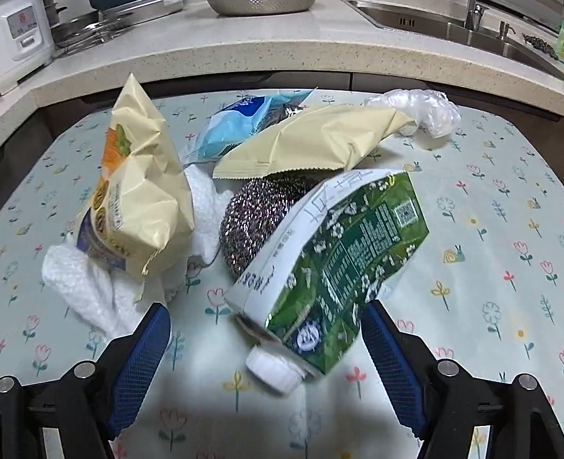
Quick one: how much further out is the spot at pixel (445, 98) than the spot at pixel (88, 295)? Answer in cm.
14.0 centimetres
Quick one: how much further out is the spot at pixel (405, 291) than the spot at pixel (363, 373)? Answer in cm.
3.1 centimetres
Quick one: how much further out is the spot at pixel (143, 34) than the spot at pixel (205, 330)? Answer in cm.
27.7 centimetres
